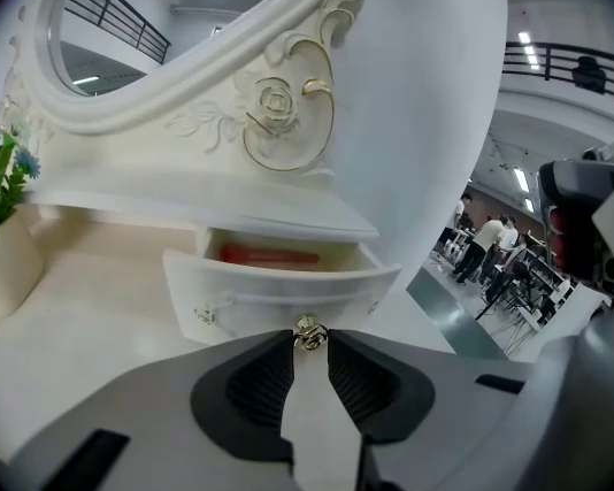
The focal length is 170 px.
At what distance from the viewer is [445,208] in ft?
1.408

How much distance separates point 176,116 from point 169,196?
12.8 cm

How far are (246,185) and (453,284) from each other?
3.584 meters

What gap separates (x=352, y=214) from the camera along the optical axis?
8.01 inches

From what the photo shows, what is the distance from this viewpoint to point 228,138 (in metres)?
0.189

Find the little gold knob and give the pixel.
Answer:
(308, 336)

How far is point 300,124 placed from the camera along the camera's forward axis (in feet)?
0.669

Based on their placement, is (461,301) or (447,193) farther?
(461,301)

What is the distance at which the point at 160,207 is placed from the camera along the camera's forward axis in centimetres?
10.8

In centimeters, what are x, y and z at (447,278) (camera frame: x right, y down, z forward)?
(249.9, 60.2, 253.5)

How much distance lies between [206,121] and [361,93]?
0.240 metres

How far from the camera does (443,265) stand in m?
2.899

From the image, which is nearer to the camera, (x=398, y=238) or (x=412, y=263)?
(x=398, y=238)

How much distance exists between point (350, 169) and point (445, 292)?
9.628ft

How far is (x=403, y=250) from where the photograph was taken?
18.19 inches

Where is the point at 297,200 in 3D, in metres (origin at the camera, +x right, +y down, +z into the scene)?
(-0.011, -0.049, 0.187)

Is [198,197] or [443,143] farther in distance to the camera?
[443,143]

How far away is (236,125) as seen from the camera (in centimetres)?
18.3
